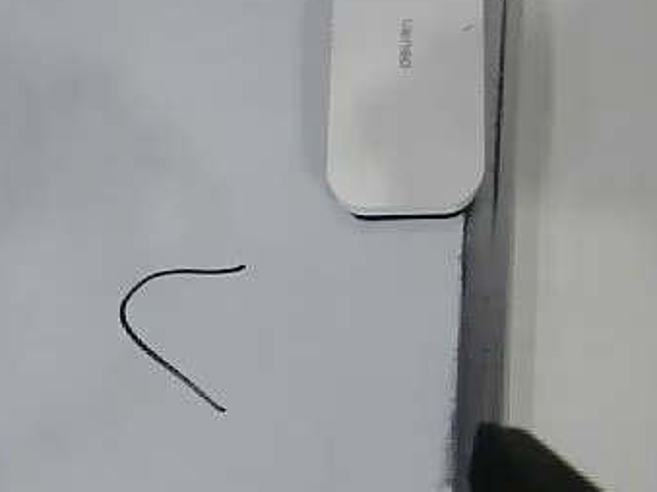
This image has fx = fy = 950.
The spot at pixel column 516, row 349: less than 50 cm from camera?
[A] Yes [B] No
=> A
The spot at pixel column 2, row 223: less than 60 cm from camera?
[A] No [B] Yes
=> B
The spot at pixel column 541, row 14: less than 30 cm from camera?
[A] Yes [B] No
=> B
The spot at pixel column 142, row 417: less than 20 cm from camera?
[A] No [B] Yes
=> A
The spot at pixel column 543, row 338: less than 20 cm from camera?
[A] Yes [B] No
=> B
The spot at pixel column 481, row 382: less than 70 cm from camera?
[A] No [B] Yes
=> B
